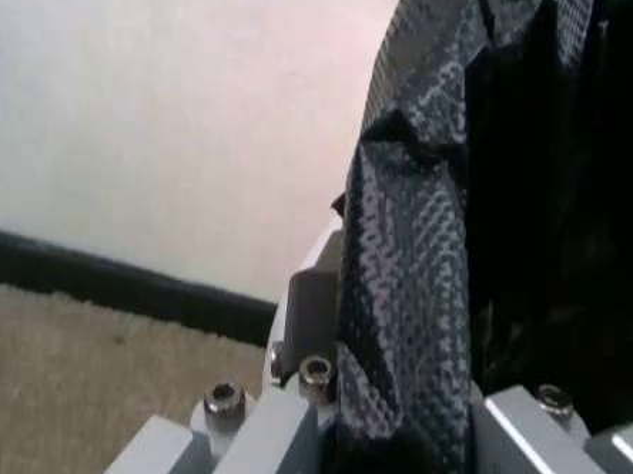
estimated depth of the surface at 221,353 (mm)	514
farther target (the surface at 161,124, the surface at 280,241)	surface at 280,241
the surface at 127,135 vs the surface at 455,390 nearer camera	surface at 455,390
